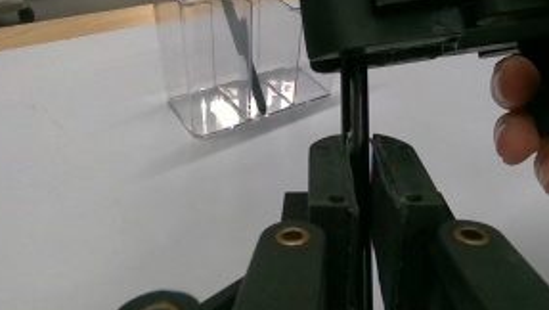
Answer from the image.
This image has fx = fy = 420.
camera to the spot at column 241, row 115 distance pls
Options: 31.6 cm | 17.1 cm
31.6 cm

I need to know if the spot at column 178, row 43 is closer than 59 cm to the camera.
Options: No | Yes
Yes

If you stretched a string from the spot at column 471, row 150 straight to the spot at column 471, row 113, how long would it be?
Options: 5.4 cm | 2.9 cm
5.4 cm

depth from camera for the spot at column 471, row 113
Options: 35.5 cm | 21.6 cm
35.5 cm

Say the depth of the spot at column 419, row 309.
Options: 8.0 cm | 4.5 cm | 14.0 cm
8.0 cm

